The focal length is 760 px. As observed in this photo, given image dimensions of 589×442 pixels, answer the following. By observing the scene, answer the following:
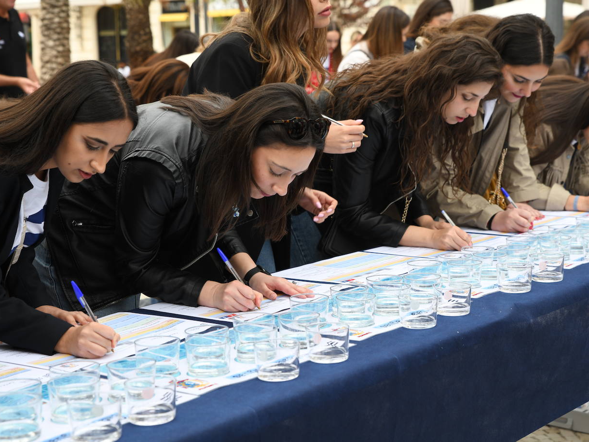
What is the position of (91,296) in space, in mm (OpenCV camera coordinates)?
(-675, 251, 2526)

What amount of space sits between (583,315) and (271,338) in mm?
1168

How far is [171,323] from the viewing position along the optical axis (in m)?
2.05

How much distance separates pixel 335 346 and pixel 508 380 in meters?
0.60

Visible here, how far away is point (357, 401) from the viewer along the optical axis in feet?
5.18

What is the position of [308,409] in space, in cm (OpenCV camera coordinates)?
(3, 37, 147)

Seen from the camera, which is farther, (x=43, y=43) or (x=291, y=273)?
(x=43, y=43)

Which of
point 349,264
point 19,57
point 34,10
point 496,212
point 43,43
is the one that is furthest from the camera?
point 34,10

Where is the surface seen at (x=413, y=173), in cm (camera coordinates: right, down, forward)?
(52, -20, 330)

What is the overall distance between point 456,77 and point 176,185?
140 centimetres

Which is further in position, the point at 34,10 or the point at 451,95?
the point at 34,10

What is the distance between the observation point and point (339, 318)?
1975mm

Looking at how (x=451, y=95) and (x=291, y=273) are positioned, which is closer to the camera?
(x=291, y=273)

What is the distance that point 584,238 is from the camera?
283cm

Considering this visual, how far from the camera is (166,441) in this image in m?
1.25

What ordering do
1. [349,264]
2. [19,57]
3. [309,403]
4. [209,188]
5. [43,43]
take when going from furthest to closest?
1. [43,43]
2. [19,57]
3. [349,264]
4. [209,188]
5. [309,403]

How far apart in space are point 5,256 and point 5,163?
0.31 meters

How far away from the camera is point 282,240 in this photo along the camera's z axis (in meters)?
3.44

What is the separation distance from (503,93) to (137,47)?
10.6 m

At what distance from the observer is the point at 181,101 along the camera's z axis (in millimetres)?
2487

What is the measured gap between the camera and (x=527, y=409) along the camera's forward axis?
210cm

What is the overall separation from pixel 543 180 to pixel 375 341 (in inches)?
120

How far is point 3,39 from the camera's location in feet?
18.3
